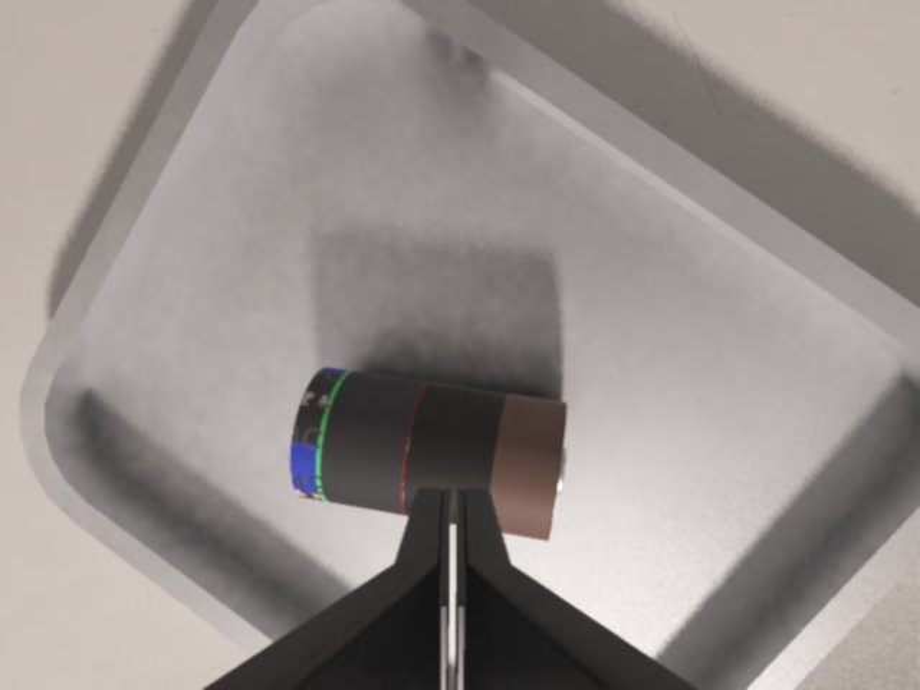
How much do the fingers need to go left or right to get in line with the battery located at (429, 444)?
Left 0.5 centimeters.
Where does the tray located at (486, 275) lie vertically with respect to the gripper's line of approach, according to the wrist camera?
Up 3.8 centimeters.
Does the ray from the fingers go within 5 centimeters of the surface at (385, 370)? Reply YES or NO.
YES.
So is the surface at (677, 475) left of the fingers, or right of them?
Right.
How much do I need to move up or down, in my own frame, to center the gripper on the battery located at (429, 444)?
Up 0.5 centimeters.
How much does the wrist need to advance for the fingertips to be even with the tray located at (486, 275)?
6.6 centimeters.
Check: the surface at (46, 475) lies to the left of the end effector? Reply YES or NO.
YES.
Lateral shift needed to align the end effector with the tray located at (486, 275)?
Right 0.9 centimeters.
